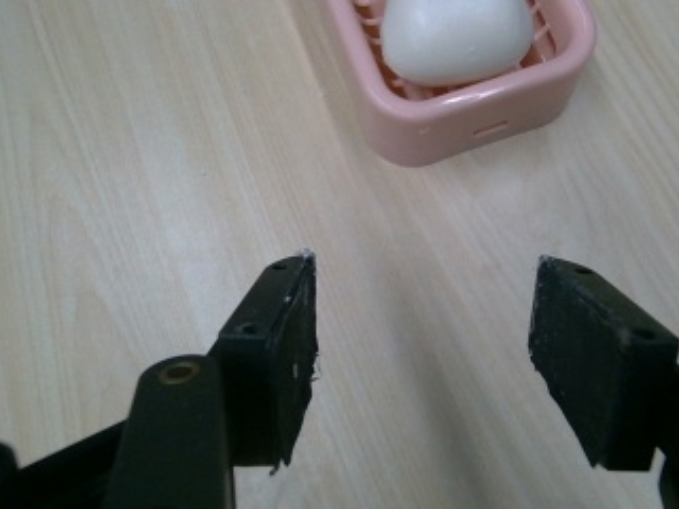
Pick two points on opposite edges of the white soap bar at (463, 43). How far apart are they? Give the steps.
Real size ≈ 4.8 cm
Edge pixels: (382, 43), (531, 43)
Size in pixels = 531 - 382 = 149 px
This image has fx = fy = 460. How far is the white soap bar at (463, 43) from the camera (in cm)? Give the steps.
Depth = focal length * real size / size in pixels = 460 * 4.8 / 149 = 14.8 cm
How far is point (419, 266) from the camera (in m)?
0.174
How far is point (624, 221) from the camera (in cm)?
17.3
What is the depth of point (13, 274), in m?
0.181
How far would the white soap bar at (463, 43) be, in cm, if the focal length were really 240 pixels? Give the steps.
Depth = focal length * real size / size in pixels = 240 * 4.8 / 149 = 7.7 cm
